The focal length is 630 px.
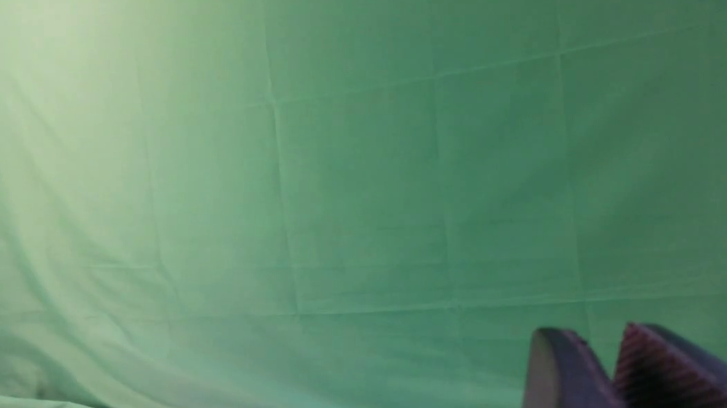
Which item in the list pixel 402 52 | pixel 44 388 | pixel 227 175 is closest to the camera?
pixel 402 52

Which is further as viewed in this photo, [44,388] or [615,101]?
[44,388]

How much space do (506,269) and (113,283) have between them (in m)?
0.522

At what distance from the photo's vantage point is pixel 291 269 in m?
0.761

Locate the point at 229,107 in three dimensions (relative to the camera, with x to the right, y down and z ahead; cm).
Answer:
(-16.6, -12.0, 78.1)

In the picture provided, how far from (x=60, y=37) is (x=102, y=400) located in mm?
494

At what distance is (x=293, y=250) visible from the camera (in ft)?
2.489

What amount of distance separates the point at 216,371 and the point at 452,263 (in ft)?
1.097

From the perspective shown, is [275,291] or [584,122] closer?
[584,122]

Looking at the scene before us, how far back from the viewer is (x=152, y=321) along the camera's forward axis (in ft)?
2.718

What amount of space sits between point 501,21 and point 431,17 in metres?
0.077

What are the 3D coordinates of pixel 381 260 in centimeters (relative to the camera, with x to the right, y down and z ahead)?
(2.0, 6.5, 72.1)

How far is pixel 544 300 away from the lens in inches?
26.09

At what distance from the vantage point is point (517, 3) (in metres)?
0.659

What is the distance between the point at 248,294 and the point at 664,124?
1.652ft

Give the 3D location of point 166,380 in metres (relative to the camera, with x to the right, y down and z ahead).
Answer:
(-0.252, 0.227, 0.809)

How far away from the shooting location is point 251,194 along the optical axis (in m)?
0.776

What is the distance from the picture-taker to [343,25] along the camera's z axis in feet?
2.383

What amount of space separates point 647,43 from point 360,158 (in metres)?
0.319

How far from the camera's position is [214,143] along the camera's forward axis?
0.792 metres

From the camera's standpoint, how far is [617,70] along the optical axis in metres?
0.629

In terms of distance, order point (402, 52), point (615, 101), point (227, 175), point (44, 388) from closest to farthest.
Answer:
point (615, 101) → point (402, 52) → point (227, 175) → point (44, 388)

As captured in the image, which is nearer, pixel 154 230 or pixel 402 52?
pixel 402 52
